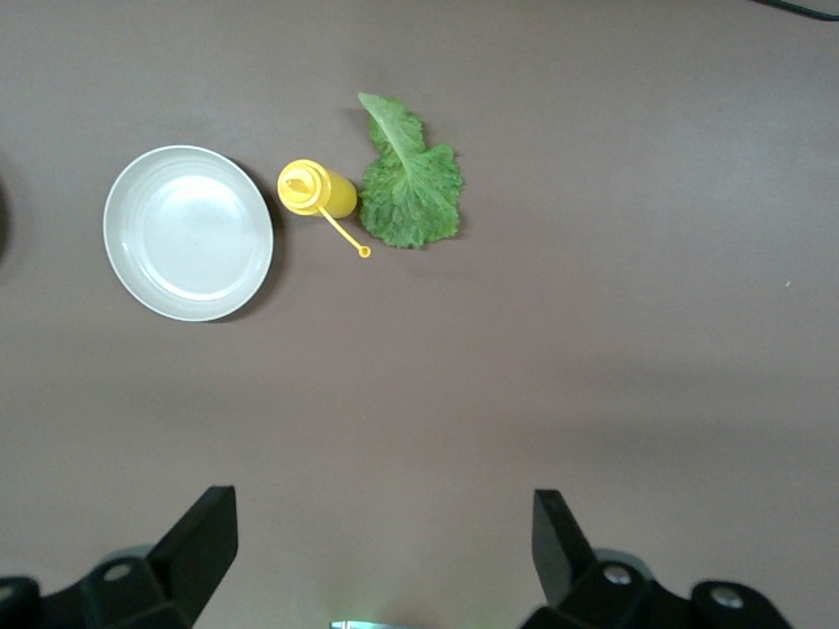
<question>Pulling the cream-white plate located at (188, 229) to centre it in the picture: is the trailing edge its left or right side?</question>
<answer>left</answer>
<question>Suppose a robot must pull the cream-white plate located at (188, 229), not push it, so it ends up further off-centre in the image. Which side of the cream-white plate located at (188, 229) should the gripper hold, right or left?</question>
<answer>left</answer>
